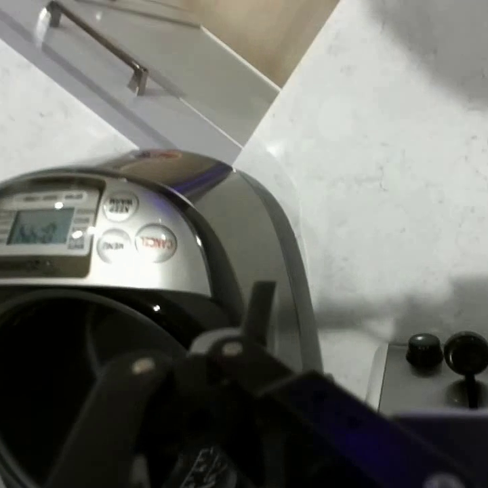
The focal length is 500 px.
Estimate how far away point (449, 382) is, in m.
0.365
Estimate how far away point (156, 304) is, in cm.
28.8
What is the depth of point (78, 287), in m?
0.278
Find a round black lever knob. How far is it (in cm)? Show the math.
Pixel: (423, 344)
Edge pixels: (424, 333), (424, 369)
Apparent size = 369 - 333 = 36 px
Real size ~ 2.8 cm
Distance from the camera = focal length * real size / apparent size = 500 * 2.8 / 36 = 38.9 cm
